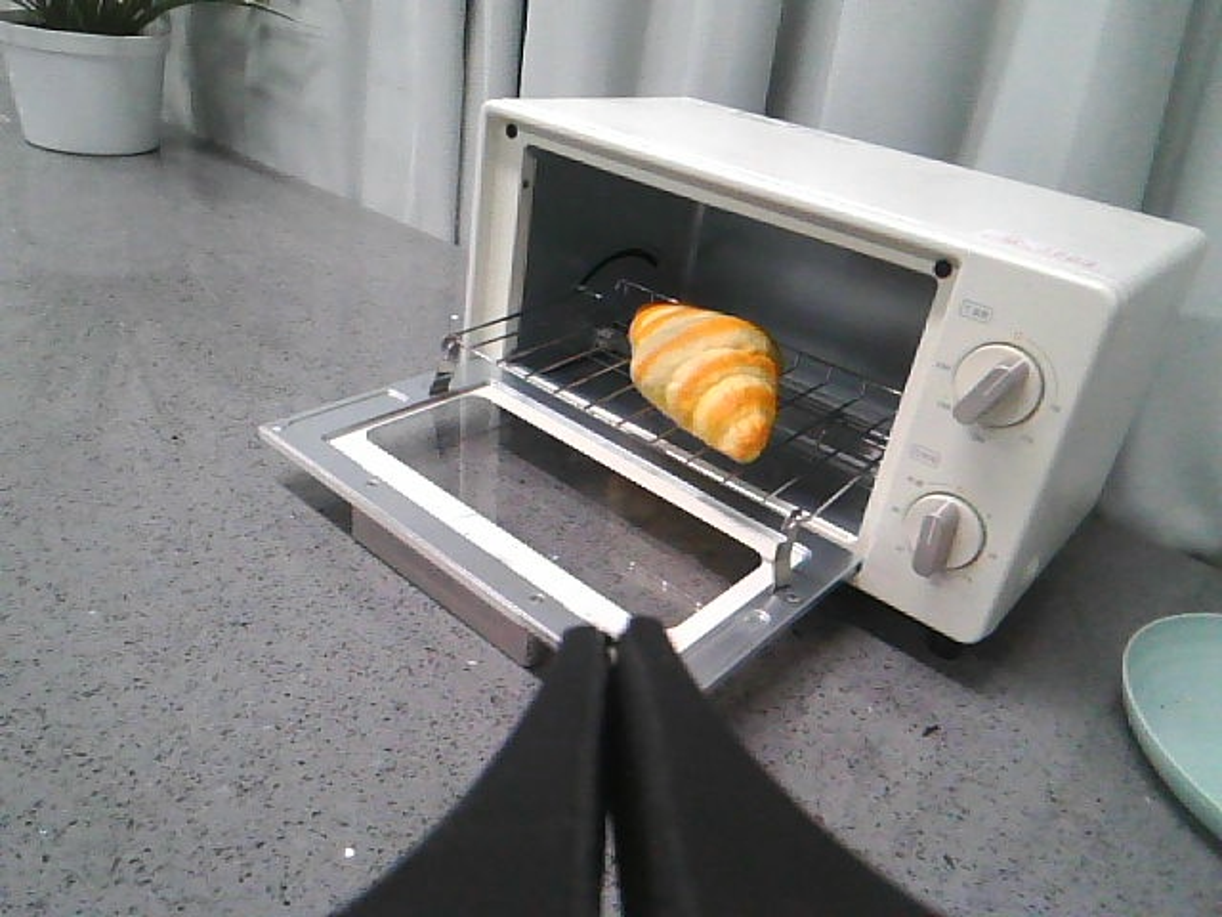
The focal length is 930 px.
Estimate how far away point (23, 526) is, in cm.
45.1
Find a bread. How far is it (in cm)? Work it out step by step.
Position in the image: (707, 367)
Edge pixels: (678, 425), (732, 317)
Size in the image = √((732 − 678)² + (425 − 317)²) = 121 px
Physical size ≈ 6.7 cm
Depth = focal length × physical size ÷ size in the image = 930 × 6.7 ÷ 121 = 51.5 cm
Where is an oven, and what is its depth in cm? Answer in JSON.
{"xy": [965, 319], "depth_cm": 40.0}
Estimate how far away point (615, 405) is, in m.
0.580
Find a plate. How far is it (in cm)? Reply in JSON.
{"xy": [1173, 658], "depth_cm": 47.9}
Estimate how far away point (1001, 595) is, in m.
0.430
